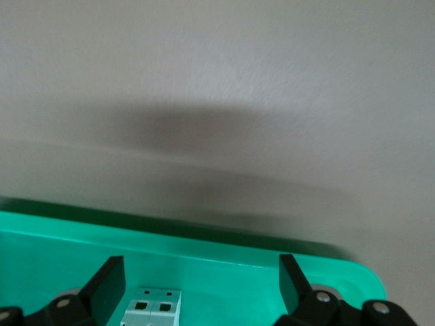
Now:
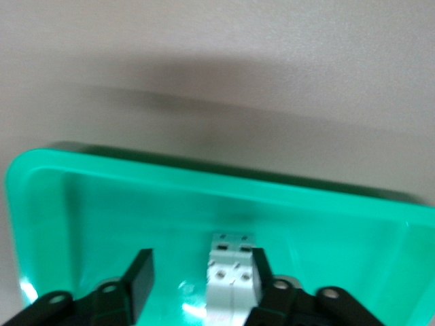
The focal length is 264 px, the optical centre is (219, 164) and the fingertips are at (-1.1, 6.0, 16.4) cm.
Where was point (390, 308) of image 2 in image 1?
out of view
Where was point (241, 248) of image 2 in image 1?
[161, 305]
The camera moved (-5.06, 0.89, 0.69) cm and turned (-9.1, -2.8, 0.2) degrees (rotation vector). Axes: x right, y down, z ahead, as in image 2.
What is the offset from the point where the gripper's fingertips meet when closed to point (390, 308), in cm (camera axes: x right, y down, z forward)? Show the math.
Match in image 1: out of view, so can't triangulate
Depth ≈ 22.6 cm
Right of the camera ≈ 14.8 cm
Down from the camera ≈ 12.6 cm
From the fingertips = (right, down, depth) - fingertips = (14.8, 12.6, 22.6) - (-1.1, 6.0, 16.4) = (15.9, 6.6, 6.2) cm
Would closing now pinch that exact spot? no
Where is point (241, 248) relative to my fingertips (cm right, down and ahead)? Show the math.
Match in image 1: (161, 305)
Lens distortion: small
Without the rotation = (161, 305) rotated by (9.1, 2.8, -0.2) degrees = (178, 254)
Shift in x = 178 - 241 = -63 px
Pixels from centre = 178 - 219 = -41 px
Depth = (focal length × move right - pixels from centre × move ahead) / shift = (264 × (-5.06) - (-41) × 0.69) / (-63) = (-1335.84 - (-28.29)) / (-63) = -1307.55 / (-63) = 20.8 cm
Right of the camera = (x - centre x) × depth / focal length = (241 - 219) × 20.8 / 264 = 1.7 cm
Down from the camera = (y - centre y) × depth / focal length = (248 - 164) × 20.8 / 264 = 6.6 cm
From the fingertips = (right, down, depth) - fingertips = (1.7, 6.6, 20.8) - (-1.1, 6.0, 16.4) = (2.8, 0.6, 4.4) cm
Would closing now pinch that exact spot? no
